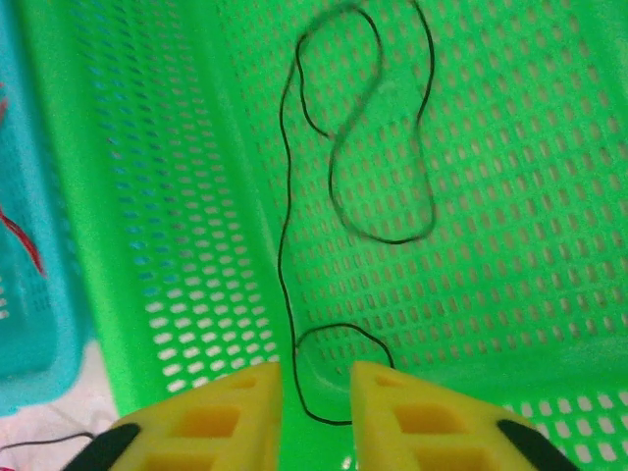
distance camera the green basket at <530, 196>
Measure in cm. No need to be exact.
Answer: 18 cm
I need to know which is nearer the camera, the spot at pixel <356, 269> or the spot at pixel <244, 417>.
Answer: The spot at pixel <244, 417>
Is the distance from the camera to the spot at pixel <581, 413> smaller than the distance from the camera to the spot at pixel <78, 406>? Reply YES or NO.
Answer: YES
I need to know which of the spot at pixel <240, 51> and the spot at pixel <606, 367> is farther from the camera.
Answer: The spot at pixel <240, 51>
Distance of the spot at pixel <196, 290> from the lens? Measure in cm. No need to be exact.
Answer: 19 cm
